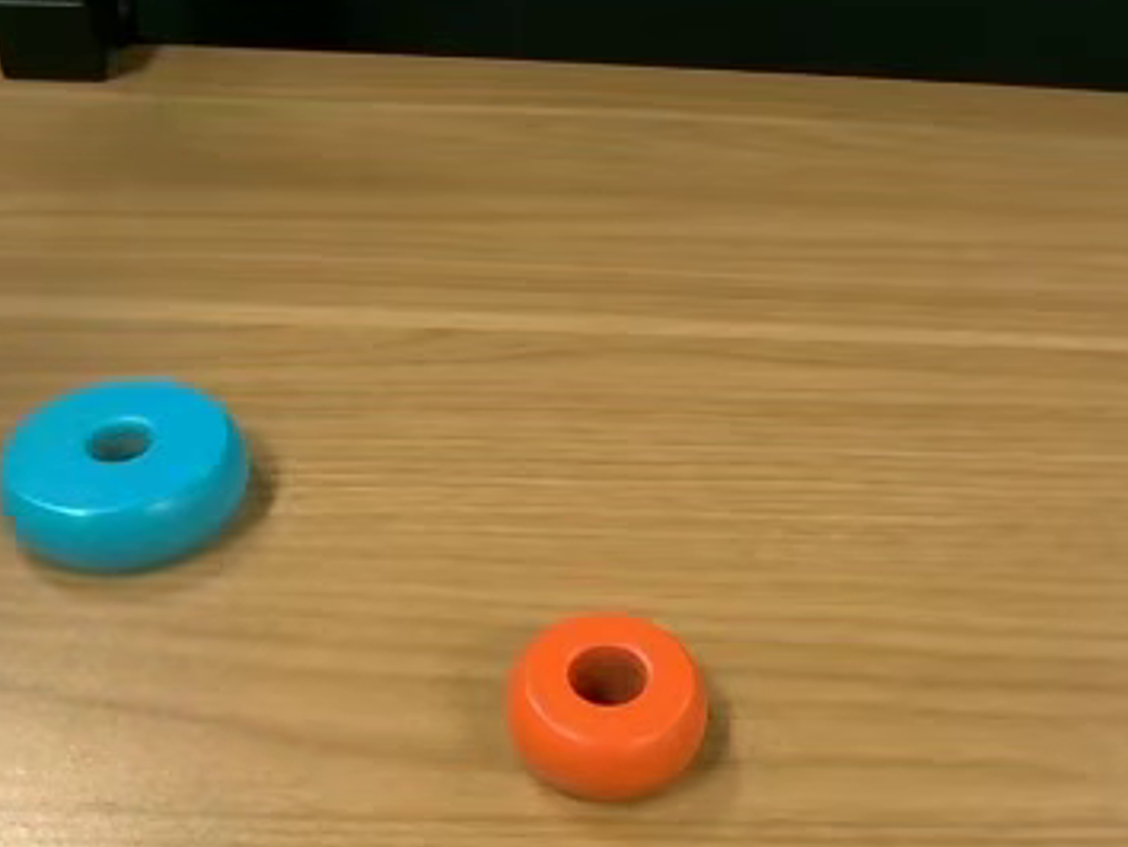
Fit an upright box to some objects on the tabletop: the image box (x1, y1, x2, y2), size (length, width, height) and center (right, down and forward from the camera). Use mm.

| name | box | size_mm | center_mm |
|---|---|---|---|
| orange ring | [507, 615, 707, 802] | [41, 37, 22] | [9, 65, 268] |

